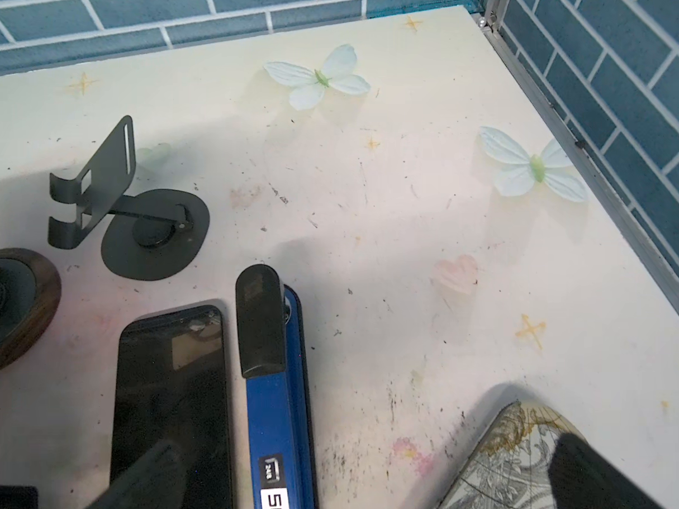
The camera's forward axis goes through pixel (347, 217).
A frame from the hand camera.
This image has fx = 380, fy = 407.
Prompt: In the camera's frame, with x right, y up, z backward, what is the (x, y, z) position of the black phone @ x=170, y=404 in inches?
Response: -4.9, -4.0, -9.7

Prompt: Can you work out the 3D position of the blue stapler relative to the camera? Please use x right, y up, z backward and give the numbers in inches.
Response: -2.2, -1.4, -9.1

